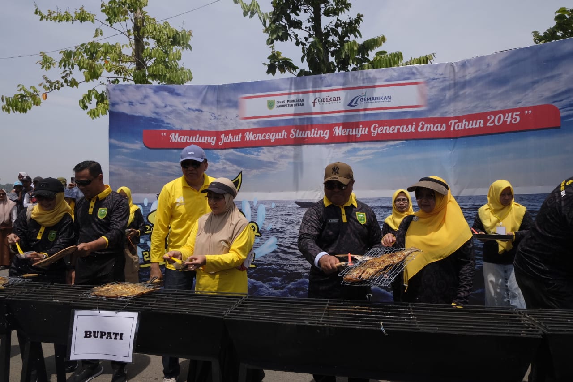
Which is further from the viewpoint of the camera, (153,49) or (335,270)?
(153,49)

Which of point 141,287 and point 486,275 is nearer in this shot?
point 141,287

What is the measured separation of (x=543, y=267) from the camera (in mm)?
2328

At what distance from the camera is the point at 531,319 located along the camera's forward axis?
5.91 feet

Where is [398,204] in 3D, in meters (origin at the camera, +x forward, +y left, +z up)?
(4.43, -1.30, -0.16)

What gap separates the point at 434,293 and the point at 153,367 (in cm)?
277

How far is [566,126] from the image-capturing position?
386cm

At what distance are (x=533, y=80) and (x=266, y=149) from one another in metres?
3.05

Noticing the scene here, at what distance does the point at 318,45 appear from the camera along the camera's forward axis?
653 centimetres

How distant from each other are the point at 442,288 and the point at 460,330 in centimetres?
82

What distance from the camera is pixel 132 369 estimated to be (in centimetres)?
365

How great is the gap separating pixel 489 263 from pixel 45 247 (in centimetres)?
449

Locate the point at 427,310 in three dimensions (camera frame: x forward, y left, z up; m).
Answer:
(2.01, -0.74, -0.63)

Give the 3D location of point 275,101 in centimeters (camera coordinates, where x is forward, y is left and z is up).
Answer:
(489, 13, 114)

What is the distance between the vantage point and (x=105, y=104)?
701 cm

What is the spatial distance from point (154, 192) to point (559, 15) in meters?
6.70

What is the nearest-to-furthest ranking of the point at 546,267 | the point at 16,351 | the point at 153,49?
1. the point at 546,267
2. the point at 16,351
3. the point at 153,49

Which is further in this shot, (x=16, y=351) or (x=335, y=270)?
(x=16, y=351)

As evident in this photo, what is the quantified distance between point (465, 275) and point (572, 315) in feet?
2.01

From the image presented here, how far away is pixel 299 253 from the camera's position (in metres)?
4.78

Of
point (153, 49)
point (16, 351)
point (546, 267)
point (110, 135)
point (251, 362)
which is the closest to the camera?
point (251, 362)

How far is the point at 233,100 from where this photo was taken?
5.04 metres

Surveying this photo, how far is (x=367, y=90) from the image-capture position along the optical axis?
459 centimetres
